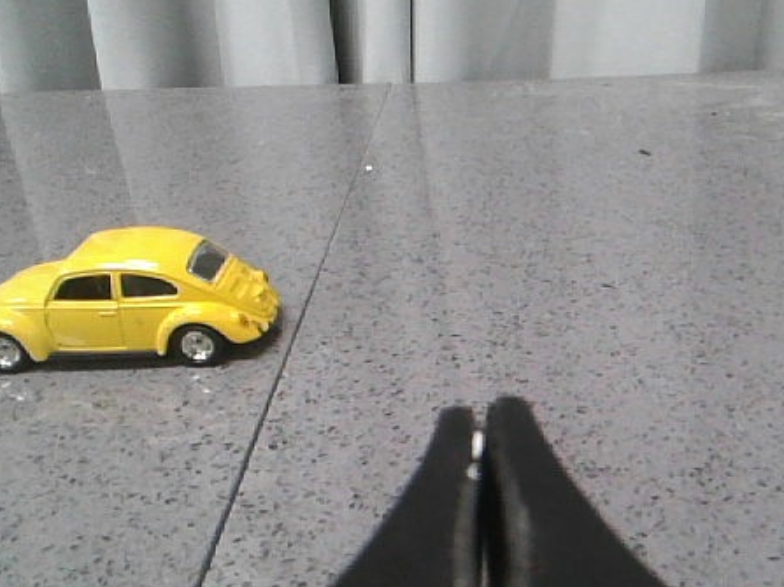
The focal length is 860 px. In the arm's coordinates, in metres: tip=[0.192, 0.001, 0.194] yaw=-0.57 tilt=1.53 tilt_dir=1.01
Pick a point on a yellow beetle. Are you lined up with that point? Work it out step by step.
Yellow beetle: pixel (123, 295)
Where the gripper would land if it went straight down: below the image
Offset right in the image: about -0.134 m
Offset up in the image: about 0.176 m
Image right, in the arm's axes = (cos(yaw), sin(yaw)) = (cos(-0.57), sin(-0.57)) = (0.842, -0.540)
Image up, in the arm's axes = (-sin(yaw), cos(yaw)) = (0.540, 0.842)
Move = offset right * image right + offset up * image up = -0.134 * (0.842, -0.540) + 0.176 * (0.540, 0.842) = (-0.018, 0.221) m
Goal = tip + move = (0.192, 0.001) + (-0.018, 0.221) = (0.174, 0.222) m
Length of the move = sqrt((-0.018)^2 + 0.221^2) = 0.222 m
Lined up (within 0.02 m)? 0.222 >= 0.02, so no
